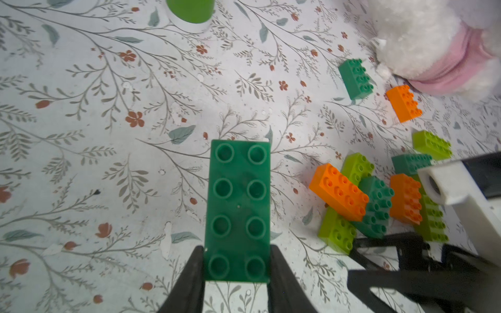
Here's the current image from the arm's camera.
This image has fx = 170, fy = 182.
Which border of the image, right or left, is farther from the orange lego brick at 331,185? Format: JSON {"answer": "left"}
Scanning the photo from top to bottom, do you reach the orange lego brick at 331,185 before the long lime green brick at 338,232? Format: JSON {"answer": "yes"}
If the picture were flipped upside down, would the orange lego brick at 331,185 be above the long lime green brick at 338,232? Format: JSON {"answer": "no"}
